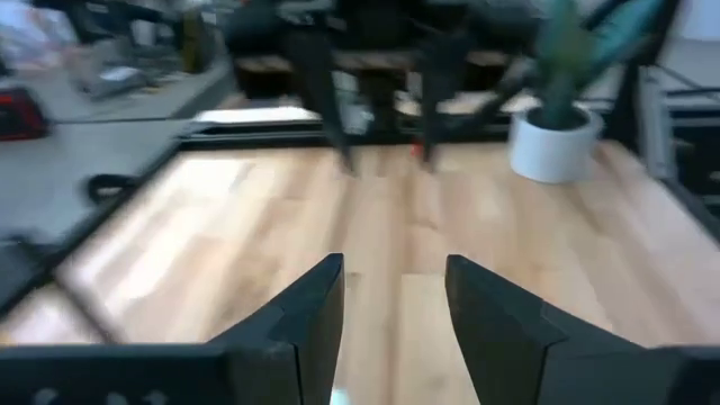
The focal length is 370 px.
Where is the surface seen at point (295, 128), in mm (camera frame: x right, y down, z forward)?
(-120, -136, 644)

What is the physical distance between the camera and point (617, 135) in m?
0.530

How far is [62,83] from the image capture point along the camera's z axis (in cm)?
390.1

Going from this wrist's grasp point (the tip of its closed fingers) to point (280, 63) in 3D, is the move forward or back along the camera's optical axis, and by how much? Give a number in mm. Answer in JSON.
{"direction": "forward", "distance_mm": 108}

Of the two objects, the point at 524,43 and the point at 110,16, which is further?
the point at 110,16

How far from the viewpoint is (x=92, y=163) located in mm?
2470

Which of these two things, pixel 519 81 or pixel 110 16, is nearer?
pixel 519 81

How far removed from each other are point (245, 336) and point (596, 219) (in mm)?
450

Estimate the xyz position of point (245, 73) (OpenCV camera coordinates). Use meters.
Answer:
(-0.073, -0.082, 0.226)

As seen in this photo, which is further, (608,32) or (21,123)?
(21,123)

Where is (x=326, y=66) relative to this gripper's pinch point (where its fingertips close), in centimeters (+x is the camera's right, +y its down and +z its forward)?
(-3.1, -9.7, 9.5)

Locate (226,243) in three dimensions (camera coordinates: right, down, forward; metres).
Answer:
(-0.165, 0.046, 0.438)

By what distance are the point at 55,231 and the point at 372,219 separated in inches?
86.25

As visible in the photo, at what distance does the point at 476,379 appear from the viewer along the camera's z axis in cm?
8.4

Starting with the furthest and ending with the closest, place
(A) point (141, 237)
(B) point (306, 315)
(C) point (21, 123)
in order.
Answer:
(C) point (21, 123), (A) point (141, 237), (B) point (306, 315)

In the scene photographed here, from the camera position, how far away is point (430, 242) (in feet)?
1.330

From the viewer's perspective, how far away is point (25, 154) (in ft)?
8.783

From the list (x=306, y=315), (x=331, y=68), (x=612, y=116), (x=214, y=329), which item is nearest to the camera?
(x=306, y=315)

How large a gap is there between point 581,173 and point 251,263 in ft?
1.395

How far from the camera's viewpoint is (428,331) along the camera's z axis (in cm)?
31.8

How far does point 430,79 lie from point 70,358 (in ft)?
0.678

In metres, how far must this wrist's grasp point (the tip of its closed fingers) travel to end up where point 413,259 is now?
0.285

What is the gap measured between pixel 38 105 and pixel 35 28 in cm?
148.1

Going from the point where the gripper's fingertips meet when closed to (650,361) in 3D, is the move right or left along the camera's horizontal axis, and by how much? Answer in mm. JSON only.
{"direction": "right", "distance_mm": 21}

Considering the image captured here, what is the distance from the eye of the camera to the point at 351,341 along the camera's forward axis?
31.8 cm

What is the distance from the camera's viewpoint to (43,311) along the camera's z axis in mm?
375

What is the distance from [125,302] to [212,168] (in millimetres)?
264
